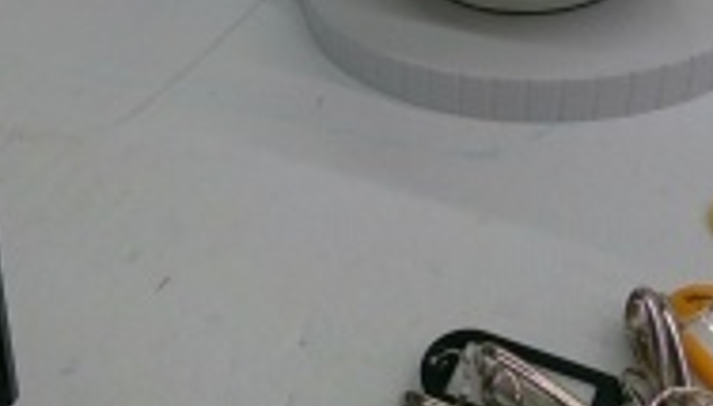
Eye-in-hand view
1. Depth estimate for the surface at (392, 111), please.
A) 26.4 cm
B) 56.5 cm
A
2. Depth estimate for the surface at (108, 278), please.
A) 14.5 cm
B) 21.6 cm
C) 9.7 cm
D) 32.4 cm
B
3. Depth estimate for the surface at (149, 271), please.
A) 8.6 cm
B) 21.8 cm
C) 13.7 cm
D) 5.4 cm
B
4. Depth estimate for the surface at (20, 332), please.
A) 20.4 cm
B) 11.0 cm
A
